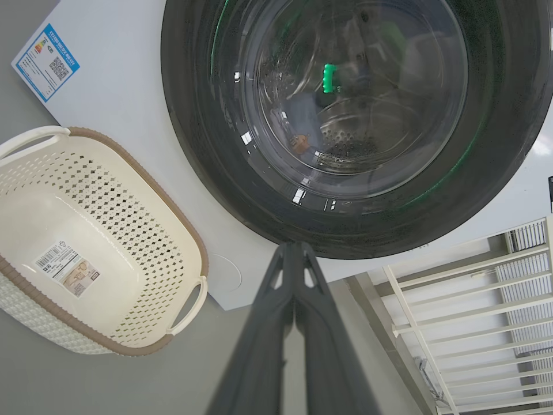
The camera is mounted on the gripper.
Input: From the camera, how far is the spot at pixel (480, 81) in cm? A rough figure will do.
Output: 30 cm
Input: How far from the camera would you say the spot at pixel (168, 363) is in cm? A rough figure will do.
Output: 51 cm
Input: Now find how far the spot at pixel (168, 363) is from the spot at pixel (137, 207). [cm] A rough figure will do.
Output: 28 cm
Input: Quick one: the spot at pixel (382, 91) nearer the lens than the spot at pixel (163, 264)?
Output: yes
